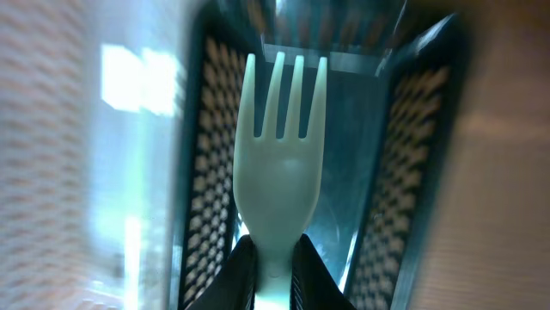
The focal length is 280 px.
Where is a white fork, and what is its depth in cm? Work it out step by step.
Position in the image: (262, 171)
Endpoints: (233, 178), (319, 184)
Span in the image = sqrt((319 - 233)^2 + (184 - 178)^2) = 86 px
Actual span: about 2.7 cm
Distance = focal length * actual span / span in the image = 280 * 2.7 / 86 = 8.8 cm
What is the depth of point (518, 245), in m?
0.203
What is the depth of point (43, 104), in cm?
25.3
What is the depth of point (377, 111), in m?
0.196
